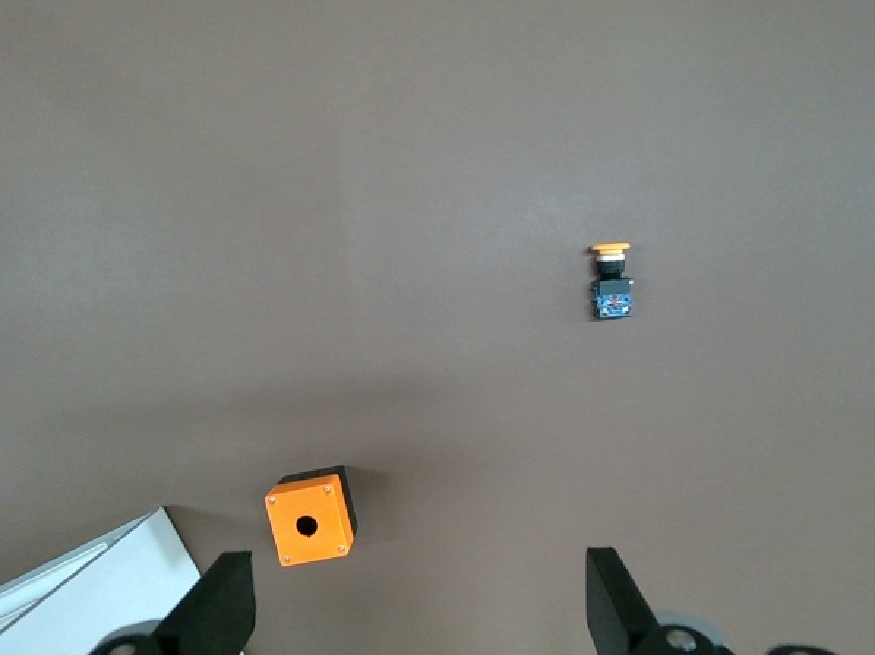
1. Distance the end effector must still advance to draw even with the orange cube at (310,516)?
392 mm.
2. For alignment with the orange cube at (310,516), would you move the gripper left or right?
Left.
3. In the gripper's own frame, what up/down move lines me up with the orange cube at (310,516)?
Down 152 mm.
